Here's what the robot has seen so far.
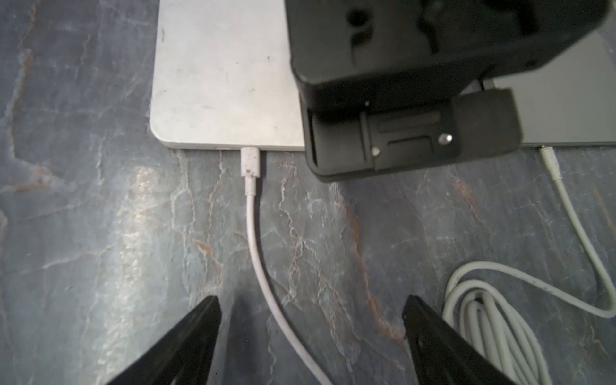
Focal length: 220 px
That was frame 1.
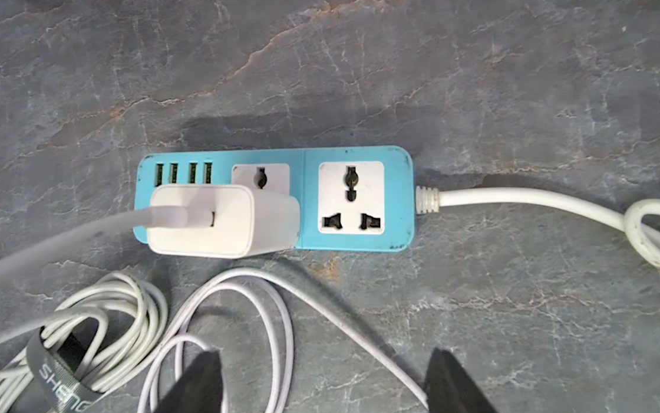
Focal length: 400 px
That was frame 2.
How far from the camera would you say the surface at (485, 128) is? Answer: 21.6 centimeters
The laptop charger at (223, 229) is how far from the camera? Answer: 15.2 centimeters
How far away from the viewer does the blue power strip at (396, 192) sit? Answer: 19.7 centimeters
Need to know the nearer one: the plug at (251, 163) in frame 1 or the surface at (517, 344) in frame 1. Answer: the plug at (251, 163) in frame 1
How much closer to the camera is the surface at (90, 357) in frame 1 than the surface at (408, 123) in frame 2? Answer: 13.1 centimeters
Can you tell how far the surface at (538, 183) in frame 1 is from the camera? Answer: 19.1 centimeters
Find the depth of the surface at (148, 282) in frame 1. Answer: 10.5 centimeters
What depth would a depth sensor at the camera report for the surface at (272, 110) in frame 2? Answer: 24.4 centimeters
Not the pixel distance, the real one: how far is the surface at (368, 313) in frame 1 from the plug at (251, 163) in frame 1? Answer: 10.7 centimeters
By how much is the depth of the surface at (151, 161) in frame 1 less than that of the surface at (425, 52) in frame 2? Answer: 10.6 centimeters
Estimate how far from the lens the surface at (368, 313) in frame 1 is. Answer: 12.8 centimeters
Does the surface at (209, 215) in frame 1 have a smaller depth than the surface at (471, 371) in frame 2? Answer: yes
